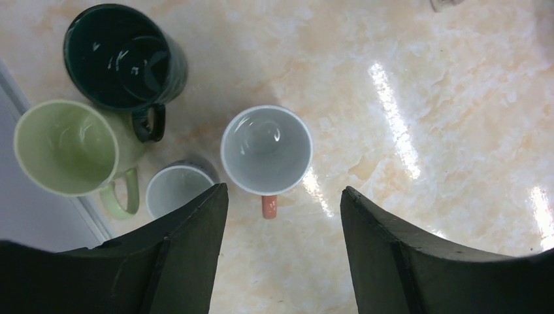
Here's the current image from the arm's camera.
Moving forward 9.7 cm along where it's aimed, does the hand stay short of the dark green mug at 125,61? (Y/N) Y
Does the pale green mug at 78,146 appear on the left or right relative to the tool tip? left
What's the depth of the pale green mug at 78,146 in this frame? approx. 31.4 cm
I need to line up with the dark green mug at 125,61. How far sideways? 17.4 cm to the left
